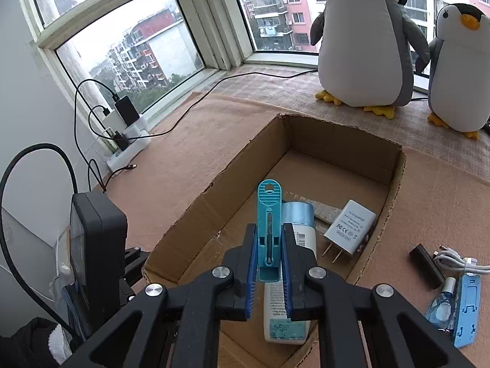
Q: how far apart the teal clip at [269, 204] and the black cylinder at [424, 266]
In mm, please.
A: Around 180 mm
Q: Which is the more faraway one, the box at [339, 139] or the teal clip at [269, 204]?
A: The box
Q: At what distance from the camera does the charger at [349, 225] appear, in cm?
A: Around 19.8 cm
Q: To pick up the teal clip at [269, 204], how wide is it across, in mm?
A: Around 12 mm
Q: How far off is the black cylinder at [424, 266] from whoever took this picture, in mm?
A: Around 162 mm
